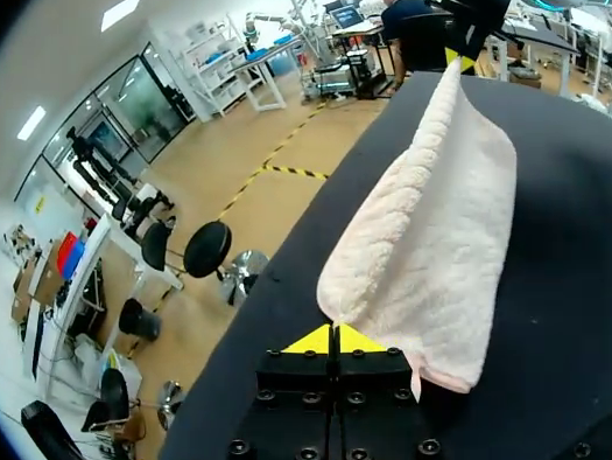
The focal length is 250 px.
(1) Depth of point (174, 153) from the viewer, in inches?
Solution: 140.2 in.
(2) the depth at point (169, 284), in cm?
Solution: 165.8 cm.
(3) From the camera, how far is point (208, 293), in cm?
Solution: 144.1 cm.
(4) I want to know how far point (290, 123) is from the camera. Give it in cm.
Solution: 239.2 cm.
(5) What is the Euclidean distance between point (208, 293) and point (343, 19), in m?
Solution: 2.397 m.
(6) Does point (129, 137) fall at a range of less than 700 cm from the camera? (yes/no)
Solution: Yes.
